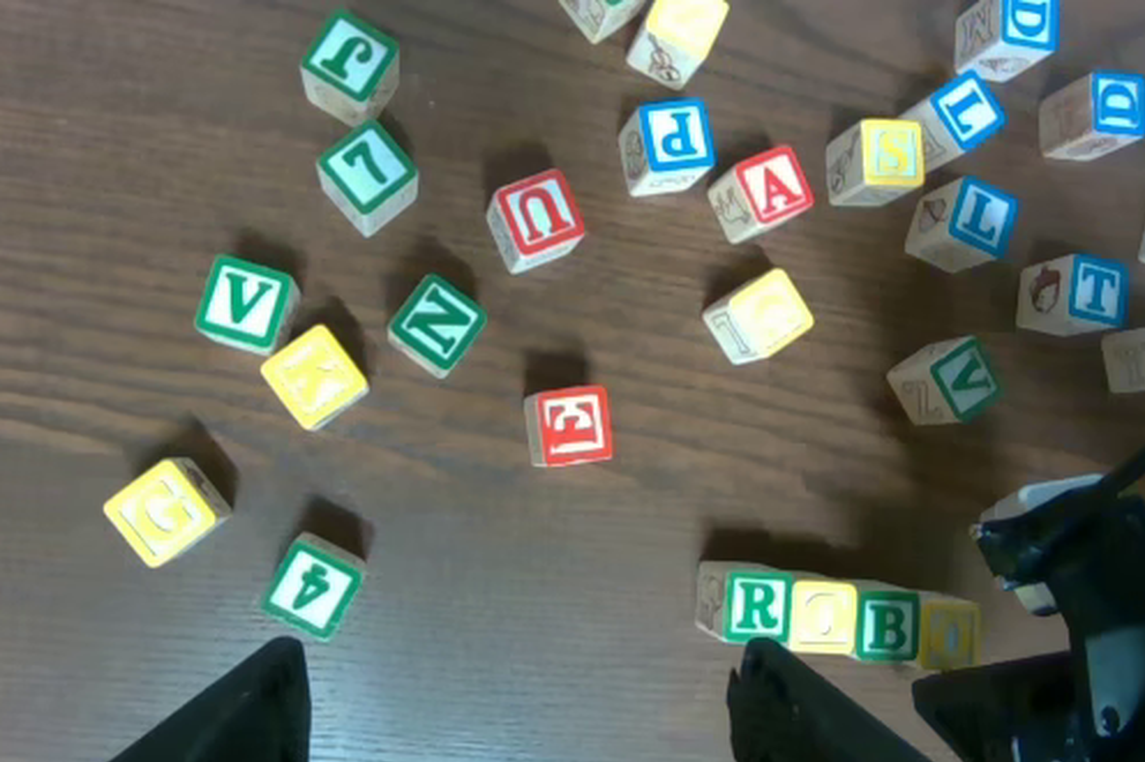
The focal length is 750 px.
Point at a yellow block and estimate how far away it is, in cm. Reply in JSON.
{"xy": [317, 382], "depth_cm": 29.0}
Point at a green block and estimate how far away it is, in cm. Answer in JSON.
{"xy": [435, 326], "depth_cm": 29.8}
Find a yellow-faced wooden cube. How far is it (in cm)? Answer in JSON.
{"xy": [165, 511], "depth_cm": 27.8}
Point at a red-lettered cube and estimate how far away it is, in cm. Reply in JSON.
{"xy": [569, 419], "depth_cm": 30.5}
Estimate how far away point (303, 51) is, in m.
0.326
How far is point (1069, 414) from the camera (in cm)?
37.8
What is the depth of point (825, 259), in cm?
36.0
